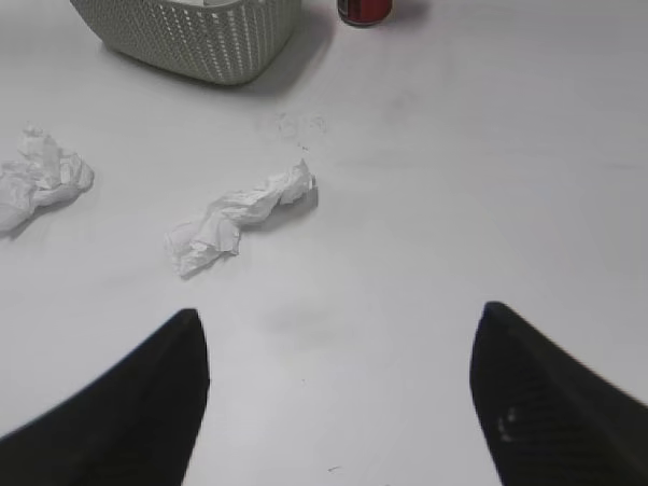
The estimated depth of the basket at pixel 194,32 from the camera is 16in.
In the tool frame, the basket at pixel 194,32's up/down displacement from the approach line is 2in up.
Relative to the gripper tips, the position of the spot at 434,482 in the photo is lower.
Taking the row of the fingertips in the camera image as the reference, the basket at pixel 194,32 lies above it.
